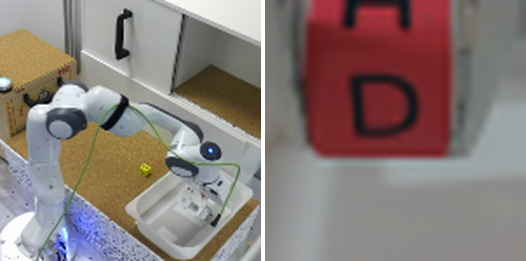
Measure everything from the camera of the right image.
The pink block at (378,65) — depth?
=> About 6.4 inches.
So how far away from us is pixel (364,51) in this picture?
=> About 6.4 inches.
Is pixel (405,72) nearer than 9 inches to the camera or not?
=> Yes.
Estimate how far from the lens pixel (447,3) is.
=> About 6.6 inches.
distance from camera to pixel (508,182)?
=> About 11.3 inches.
Depth reading at pixel (515,257)?
=> About 10.3 inches.
Which is nearest the camera out of pixel (447,195) and pixel (419,44)?
=> Pixel (419,44).
